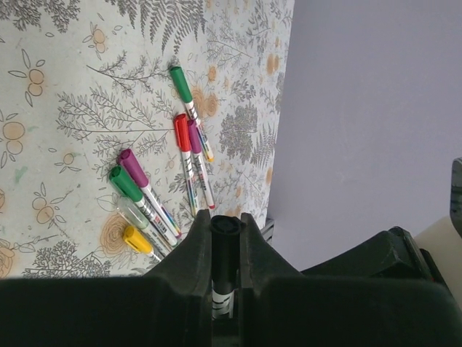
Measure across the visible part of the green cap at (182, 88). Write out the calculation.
True size: about 4.0 cm
Endpoints: (174, 66), (187, 102)
Size in pixels = sqrt((187 - 174)^2 + (102 - 66)^2) = 38 px
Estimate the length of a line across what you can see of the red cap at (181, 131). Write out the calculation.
True size: about 4.1 cm
Endpoints: (179, 115), (184, 151)
Size in pixels = sqrt((184 - 179)^2 + (151 - 115)^2) = 36 px
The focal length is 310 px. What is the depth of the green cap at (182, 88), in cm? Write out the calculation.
Depth = focal length * true size / size in pixels = 310 * 4.0 / 38 = 32.6 cm
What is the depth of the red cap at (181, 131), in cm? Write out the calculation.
Depth = focal length * true size / size in pixels = 310 * 4.1 / 36 = 35.3 cm
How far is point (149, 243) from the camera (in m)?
0.324
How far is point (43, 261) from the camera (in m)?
0.219
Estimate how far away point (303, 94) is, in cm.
73.1
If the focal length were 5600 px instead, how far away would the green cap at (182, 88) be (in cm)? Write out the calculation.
Depth = focal length * true size / size in pixels = 5600 * 4.0 / 38 = 589.5 cm
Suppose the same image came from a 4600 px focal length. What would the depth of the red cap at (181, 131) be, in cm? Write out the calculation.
Depth = focal length * true size / size in pixels = 4600 * 4.1 / 36 = 523.9 cm
